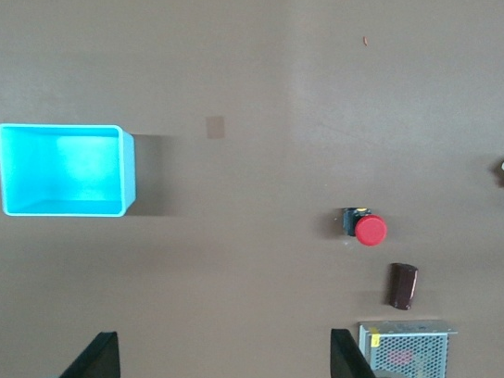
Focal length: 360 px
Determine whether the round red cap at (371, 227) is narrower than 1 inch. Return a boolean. false
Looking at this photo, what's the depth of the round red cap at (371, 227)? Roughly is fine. approximately 0.43 metres
